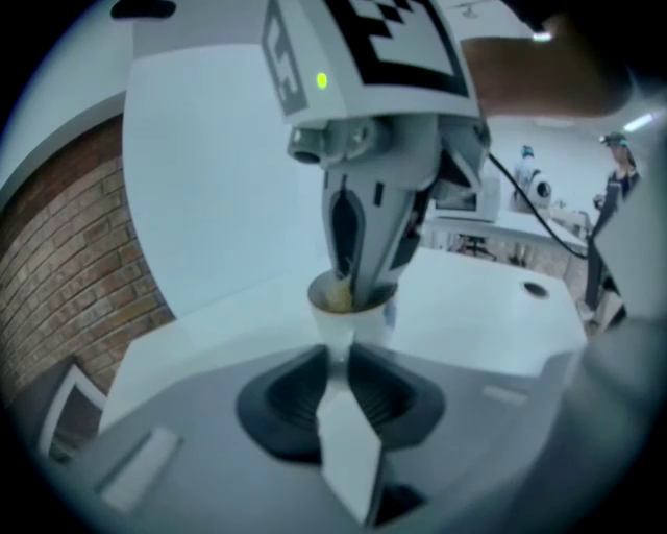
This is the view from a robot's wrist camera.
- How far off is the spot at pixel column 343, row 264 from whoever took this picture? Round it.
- 15 centimetres
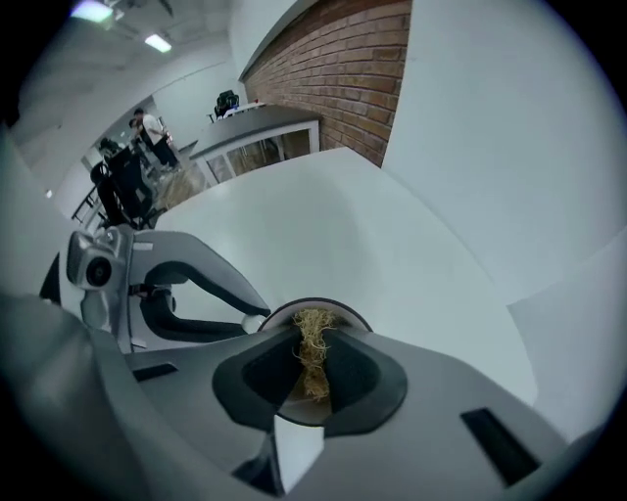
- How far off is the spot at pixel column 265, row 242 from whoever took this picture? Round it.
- 24 centimetres
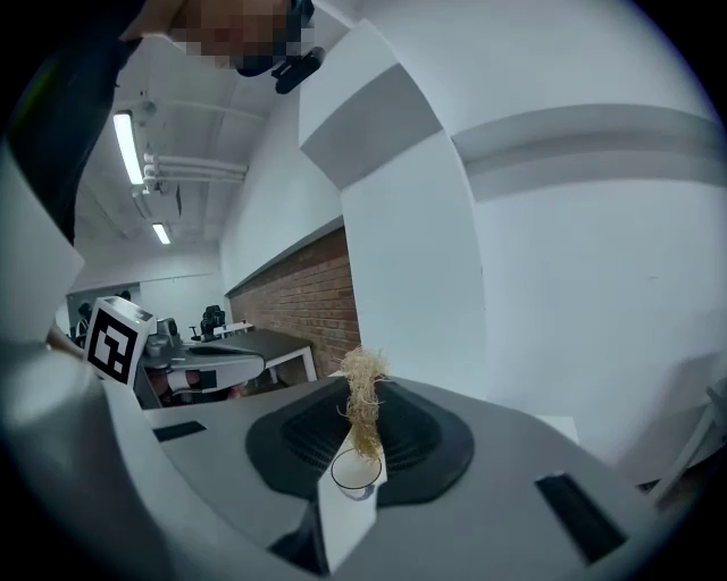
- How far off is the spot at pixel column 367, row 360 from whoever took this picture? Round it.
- 11 centimetres
